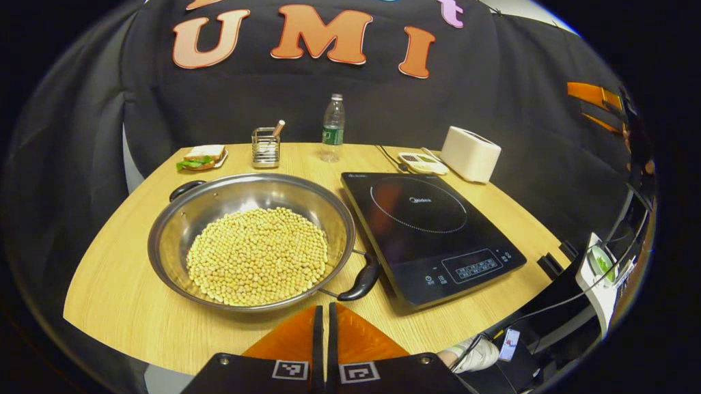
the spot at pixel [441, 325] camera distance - 22.9 centimeters
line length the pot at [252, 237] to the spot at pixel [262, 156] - 33.1 centimeters
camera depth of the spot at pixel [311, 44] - 63.4 centimeters
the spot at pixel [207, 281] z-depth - 21.8 centimeters
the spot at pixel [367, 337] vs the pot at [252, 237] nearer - The spot at pixel [367, 337]
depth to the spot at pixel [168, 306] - 17.3 centimeters
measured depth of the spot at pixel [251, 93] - 69.8 centimeters
